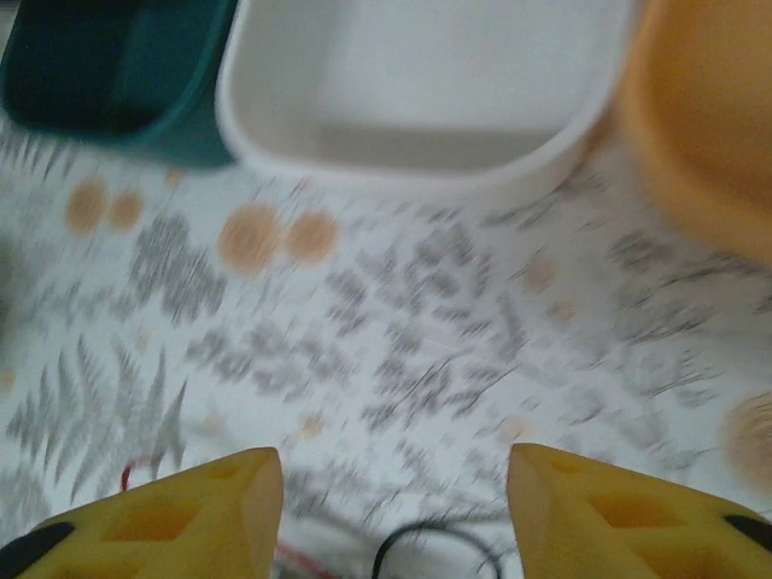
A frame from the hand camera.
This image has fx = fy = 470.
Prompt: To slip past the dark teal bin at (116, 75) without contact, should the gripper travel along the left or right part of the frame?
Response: right

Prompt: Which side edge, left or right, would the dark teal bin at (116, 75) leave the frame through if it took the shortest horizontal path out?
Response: left

